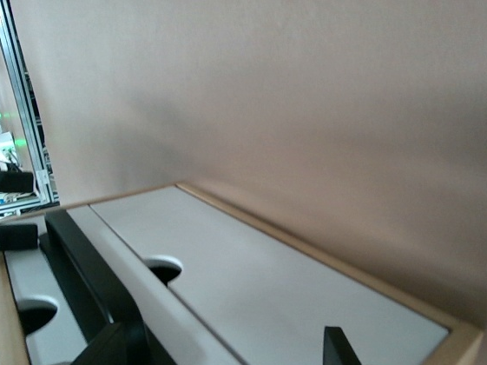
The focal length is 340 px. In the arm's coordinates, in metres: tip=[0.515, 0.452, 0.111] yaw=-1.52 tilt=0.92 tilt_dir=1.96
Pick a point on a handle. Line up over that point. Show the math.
Handle: pixel (82, 260)
Where the gripper would land: (359, 257)
Offset right in the image ≈ -0.109 m
Offset up in the image ≈ 0.006 m
Image right, in the arm's axes = (cos(yaw), sin(yaw)) = (cos(-1.52), sin(-1.52)) = (0.051, -0.999)
Image up, in the arm's axes = (-sin(yaw), cos(yaw)) = (0.999, 0.051)
Move = offset right × image right + offset up × image up = -0.109 × (0.051, -0.999) + 0.006 × (0.999, 0.051) = (0.000, 0.109) m
Target = tip + move = (0.515, 0.452) + (0.000, 0.109) = (0.515, 0.561) m
Distance to move = √(0.000² + 0.109²) = 0.109 m
Lined up to begin with (within 0.02 m)? 0.109 ≥ 0.02, so no
